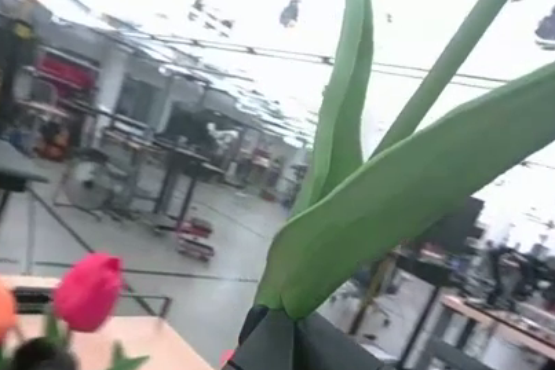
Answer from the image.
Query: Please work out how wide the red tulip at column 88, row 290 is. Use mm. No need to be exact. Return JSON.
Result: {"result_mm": 32}
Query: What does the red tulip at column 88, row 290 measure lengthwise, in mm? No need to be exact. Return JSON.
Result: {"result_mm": 46}
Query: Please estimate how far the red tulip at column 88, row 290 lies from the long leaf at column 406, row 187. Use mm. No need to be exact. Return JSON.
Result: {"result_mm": 203}
